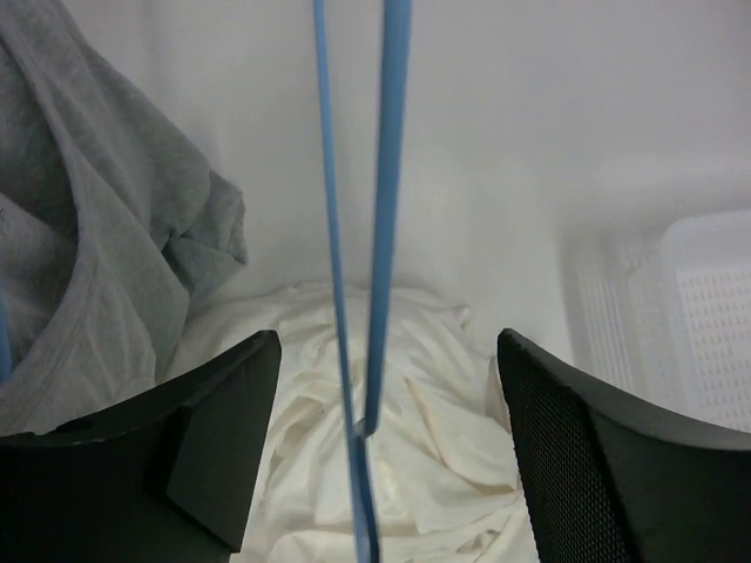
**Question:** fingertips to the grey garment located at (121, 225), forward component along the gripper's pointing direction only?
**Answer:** ~10.4 centimetres.

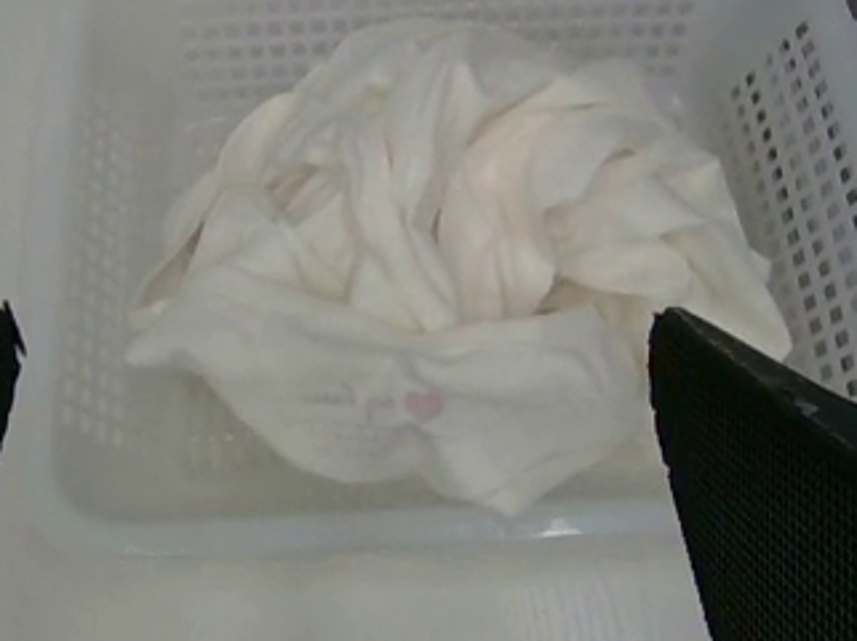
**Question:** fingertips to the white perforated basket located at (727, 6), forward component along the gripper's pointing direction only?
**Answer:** ~30.5 centimetres.

